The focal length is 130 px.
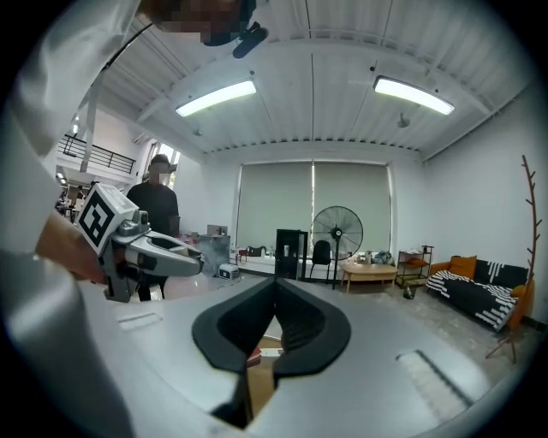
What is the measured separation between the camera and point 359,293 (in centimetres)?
178.2

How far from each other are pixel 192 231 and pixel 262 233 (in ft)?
6.42

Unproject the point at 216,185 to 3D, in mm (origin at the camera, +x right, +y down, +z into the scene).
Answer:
(-1516, -773, 3037)

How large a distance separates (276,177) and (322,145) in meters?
1.22

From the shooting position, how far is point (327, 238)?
1.80m

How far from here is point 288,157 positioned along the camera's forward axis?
2.74 metres

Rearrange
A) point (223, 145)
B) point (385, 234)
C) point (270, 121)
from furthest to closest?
point (223, 145) > point (385, 234) > point (270, 121)

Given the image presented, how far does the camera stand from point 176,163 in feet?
13.28

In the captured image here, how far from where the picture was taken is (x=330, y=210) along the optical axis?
5.857 ft

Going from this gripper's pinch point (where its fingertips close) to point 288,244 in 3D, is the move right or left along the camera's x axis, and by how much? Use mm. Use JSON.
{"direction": "right", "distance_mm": 200}

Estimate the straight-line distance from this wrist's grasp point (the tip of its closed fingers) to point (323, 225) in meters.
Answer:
1.84

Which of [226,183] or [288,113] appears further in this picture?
[226,183]

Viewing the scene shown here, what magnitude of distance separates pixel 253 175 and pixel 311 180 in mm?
1375

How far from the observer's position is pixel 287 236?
7.002ft

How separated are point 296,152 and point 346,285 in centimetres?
285.8

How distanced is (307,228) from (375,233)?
1.45 m

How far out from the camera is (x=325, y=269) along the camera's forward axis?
2.31m

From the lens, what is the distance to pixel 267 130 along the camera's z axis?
2255 millimetres

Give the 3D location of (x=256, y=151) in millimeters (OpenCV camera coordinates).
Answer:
(-452, -1443, 2720)

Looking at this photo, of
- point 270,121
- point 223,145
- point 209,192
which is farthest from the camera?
point 209,192

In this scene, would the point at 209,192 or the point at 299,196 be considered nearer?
the point at 299,196

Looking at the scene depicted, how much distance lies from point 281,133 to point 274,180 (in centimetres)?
103.7

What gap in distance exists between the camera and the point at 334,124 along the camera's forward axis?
1.90 m

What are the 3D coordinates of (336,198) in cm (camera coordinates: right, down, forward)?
(126.7, -37.5, 256.1)

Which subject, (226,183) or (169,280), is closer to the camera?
(169,280)

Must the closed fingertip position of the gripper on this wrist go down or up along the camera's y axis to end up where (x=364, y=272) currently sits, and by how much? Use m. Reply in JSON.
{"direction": "down", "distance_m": 0.819}

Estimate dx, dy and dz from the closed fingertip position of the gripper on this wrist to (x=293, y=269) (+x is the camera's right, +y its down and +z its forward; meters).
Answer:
(0.284, 0.844, 1.937)
